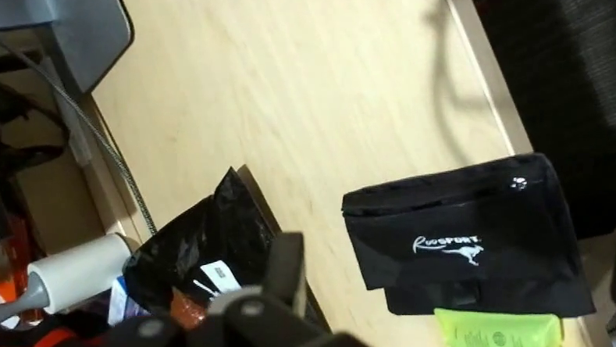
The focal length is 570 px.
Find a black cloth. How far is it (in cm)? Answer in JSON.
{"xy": [464, 208], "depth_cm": 35.6}
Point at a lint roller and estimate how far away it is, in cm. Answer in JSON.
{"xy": [83, 272], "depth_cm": 69.1}
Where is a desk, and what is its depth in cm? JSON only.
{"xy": [289, 55], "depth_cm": 46.1}
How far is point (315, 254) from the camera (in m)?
0.516
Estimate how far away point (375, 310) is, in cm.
48.4
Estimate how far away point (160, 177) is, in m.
0.670
